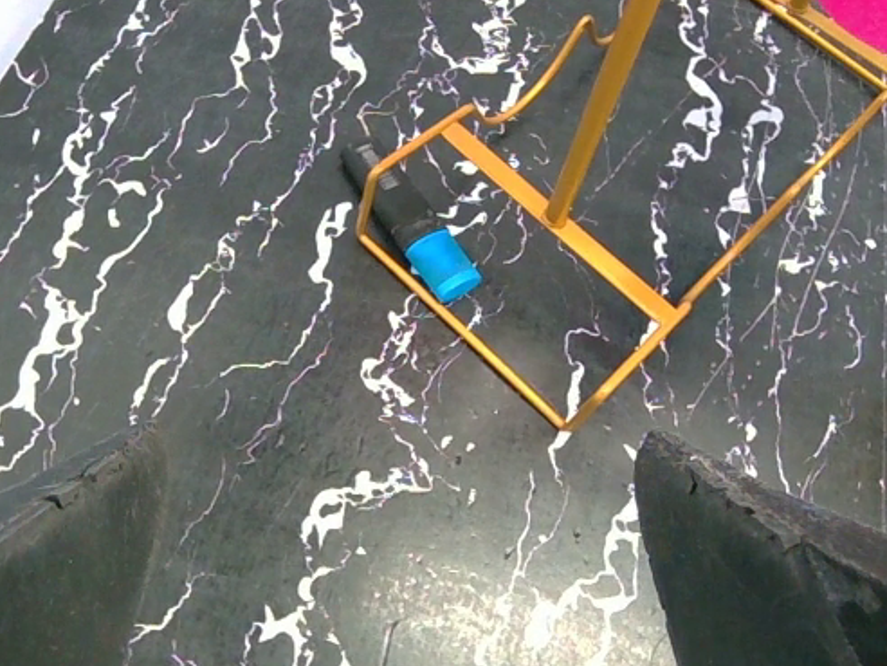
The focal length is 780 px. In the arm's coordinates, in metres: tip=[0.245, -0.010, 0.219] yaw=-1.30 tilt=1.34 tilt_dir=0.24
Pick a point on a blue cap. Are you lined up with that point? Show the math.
Blue cap: pixel (438, 262)
Going straight down, the gripper lands at: (350, 608)
Gap right in the image ≈ 0.037 m
Gap up in the image ≈ 0.165 m
Image right, in the arm's axes = (cos(yaw), sin(yaw)) = (cos(-1.30), sin(-1.30)) = (0.267, -0.964)
Image up, in the arm's axes = (-sin(yaw), cos(yaw)) = (0.964, 0.267)
Move = gap right * image right + gap up * image up = 0.037 * (0.267, -0.964) + 0.165 * (0.964, 0.267) = (0.169, 0.008) m
Goal = tip + move = (0.245, -0.010) + (0.169, 0.008) = (0.414, -0.002) m
Distance to move = sqrt(0.169^2 + 0.008^2) = 0.169 m
Lined up (within 0.02 m)? 0.169 >= 0.02, so no
